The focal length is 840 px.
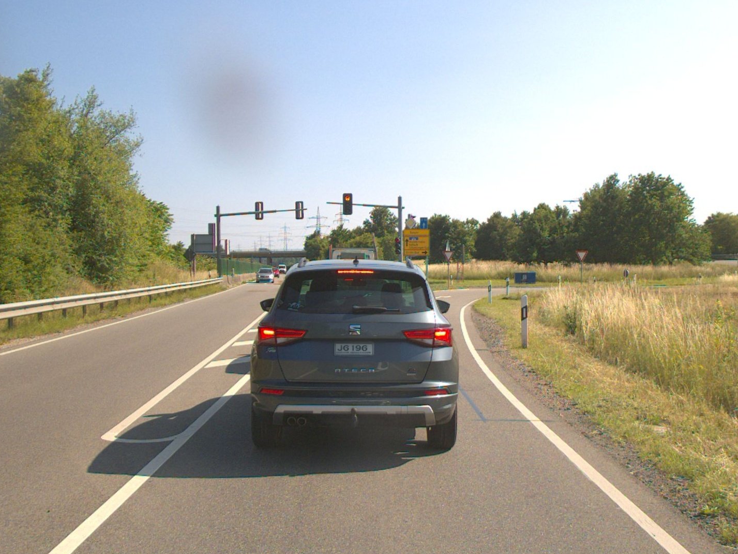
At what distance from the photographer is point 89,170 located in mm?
35074

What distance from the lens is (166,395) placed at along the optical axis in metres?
10.3

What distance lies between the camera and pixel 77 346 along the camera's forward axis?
16537 mm

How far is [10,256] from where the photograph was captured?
26367 millimetres

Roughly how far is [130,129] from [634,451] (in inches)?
1345

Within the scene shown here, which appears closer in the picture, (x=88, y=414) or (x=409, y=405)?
(x=409, y=405)

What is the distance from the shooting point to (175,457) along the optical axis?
687 cm

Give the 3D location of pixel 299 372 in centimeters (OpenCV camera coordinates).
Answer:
(-56, 73, 668)

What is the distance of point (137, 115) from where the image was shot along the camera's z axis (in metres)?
37.8

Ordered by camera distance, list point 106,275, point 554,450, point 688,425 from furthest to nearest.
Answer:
point 106,275 > point 688,425 > point 554,450

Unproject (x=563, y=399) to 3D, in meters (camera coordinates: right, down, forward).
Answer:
(2.43, 1.46, 10.36)

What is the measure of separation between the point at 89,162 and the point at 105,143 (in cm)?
240

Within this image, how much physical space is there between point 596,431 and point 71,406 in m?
5.81

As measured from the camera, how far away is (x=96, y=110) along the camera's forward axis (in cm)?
3791

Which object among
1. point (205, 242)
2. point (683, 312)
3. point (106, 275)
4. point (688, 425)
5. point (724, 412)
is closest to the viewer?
point (688, 425)

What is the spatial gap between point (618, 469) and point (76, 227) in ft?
115

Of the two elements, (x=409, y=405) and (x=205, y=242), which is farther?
(x=205, y=242)

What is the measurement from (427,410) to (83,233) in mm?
31252

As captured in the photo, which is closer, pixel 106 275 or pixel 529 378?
pixel 529 378

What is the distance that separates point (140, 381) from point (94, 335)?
8.38 metres

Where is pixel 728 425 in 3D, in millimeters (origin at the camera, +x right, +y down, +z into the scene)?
(3940, 1546, 9095)

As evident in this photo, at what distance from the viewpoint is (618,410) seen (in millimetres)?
9259

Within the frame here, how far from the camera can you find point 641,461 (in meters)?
7.07
